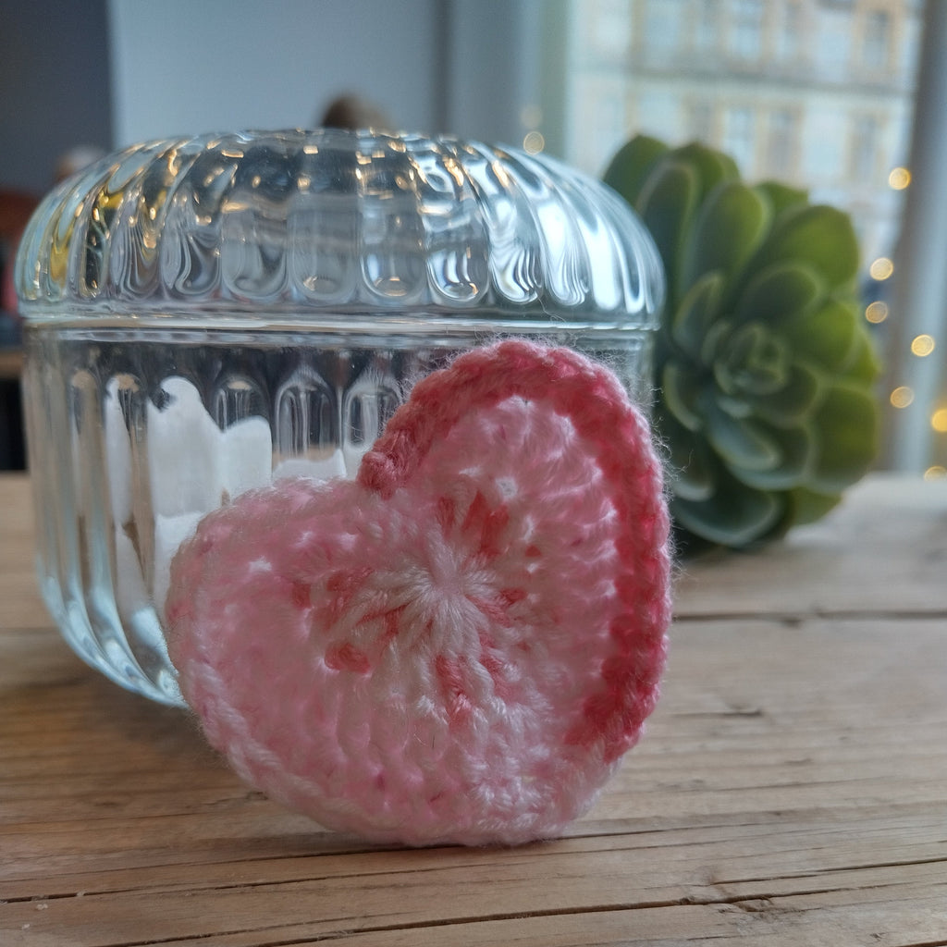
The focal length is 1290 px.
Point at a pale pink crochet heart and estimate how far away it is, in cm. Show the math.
Location: (442, 609)
Opposite edges: (241, 773), (646, 439)
Size in pixels = √((646 − 241)² + (773 − 439)²) = 525 px
Physical size ≈ 7.1 cm
Distance = focal length × physical size ÷ size in pixels = 1290 × 7.1 ÷ 525 = 17.4 cm
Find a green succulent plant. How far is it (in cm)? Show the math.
Location: (753, 344)
Opposite edges: (707, 148), (790, 525)
Size in pixels = √((790 − 707)² + (525 − 148)²) = 386 px
Physical size ≈ 9.8 cm
Distance = focal length × physical size ÷ size in pixels = 1290 × 9.8 ÷ 386 = 32.8 cm
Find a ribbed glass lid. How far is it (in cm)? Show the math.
Location: (338, 233)
Opposite edges: (30, 228), (651, 242)
Size in pixels = √((651 − 30)² + (242 − 228)²) = 621 px
Physical size ≈ 9.8 cm
Distance = focal length × physical size ÷ size in pixels = 1290 × 9.8 ÷ 621 = 20.4 cm
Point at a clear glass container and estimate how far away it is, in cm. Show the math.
Location: (276, 333)
Opposite edges: (30, 461), (584, 178)
Size in pixels = √((584 − 30)² + (461 − 178)²) = 622 px
Physical size ≈ 9.8 cm
Distance = focal length × physical size ÷ size in pixels = 1290 × 9.8 ÷ 622 = 20.3 cm
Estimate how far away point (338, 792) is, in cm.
17.3
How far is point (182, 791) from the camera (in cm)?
19.8
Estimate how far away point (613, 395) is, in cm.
17.3
